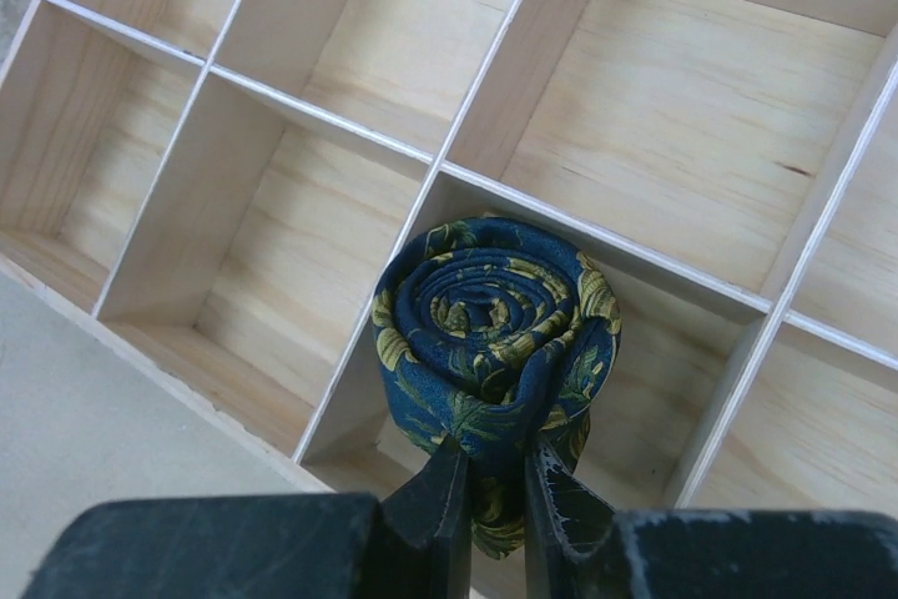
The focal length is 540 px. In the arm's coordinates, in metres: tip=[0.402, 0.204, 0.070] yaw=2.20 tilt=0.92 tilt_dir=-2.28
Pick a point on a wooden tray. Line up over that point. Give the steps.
Wooden tray: pixel (225, 142)
Spot straight below the gripper: (546, 425)
Gap right in the image ≈ -0.129 m
Gap up in the image ≈ 0.117 m
Image right, in the arm's axes = (cos(yaw), sin(yaw)) = (cos(2.20), sin(2.20)) = (-0.589, 0.808)
Image up, in the arm's axes = (-sin(yaw), cos(yaw)) = (-0.808, -0.589)
Move = gap right × image right + gap up × image up = -0.129 × (-0.589, 0.808) + 0.117 × (-0.808, -0.589) = (-0.019, -0.173) m
Target = tip + move = (0.402, 0.204) + (-0.019, -0.173) = (0.383, 0.031) m
Distance to move = √((-0.019)² + (-0.173)²) = 0.174 m
Already lined up (within 0.02 m)? 0.174 ≥ 0.02, so no
